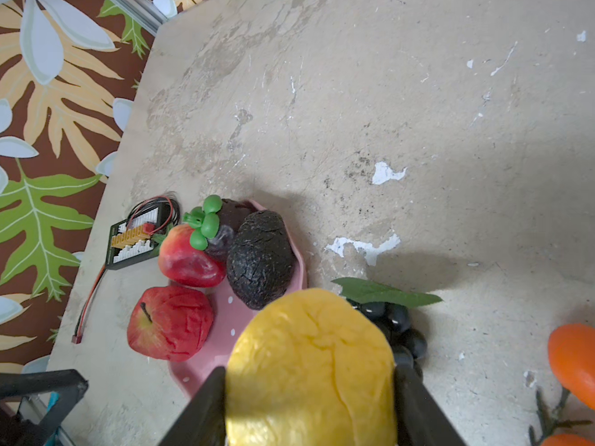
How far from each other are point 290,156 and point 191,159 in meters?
0.19

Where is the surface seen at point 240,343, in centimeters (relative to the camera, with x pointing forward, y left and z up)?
(9.1, 1.7, -3.3)

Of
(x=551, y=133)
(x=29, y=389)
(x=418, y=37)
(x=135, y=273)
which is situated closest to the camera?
(x=29, y=389)

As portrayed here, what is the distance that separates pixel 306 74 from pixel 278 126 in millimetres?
67

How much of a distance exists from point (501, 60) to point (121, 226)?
1.723 feet

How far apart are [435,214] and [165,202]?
0.36 meters

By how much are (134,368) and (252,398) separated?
407 millimetres

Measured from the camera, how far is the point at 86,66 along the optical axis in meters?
0.60

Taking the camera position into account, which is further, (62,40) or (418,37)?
(62,40)

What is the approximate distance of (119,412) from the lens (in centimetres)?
40.6

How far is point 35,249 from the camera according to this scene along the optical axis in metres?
0.56

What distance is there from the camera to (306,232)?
30.4cm

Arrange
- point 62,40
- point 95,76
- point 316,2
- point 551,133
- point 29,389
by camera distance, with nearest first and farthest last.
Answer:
point 29,389, point 551,133, point 316,2, point 62,40, point 95,76

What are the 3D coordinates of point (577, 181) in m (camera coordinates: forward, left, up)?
(0.193, -0.184, 0.026)

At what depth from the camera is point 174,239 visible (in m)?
0.32

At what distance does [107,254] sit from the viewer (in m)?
0.49

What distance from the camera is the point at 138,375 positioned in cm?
40.0

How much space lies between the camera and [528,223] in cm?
20.3

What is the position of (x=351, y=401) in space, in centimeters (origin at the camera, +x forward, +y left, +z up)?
(7.9, -1.4, -4.3)

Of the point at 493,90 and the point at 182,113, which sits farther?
the point at 182,113

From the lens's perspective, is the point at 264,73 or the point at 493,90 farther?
the point at 264,73

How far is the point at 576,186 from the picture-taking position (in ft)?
0.63

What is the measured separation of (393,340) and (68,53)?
72.3 cm
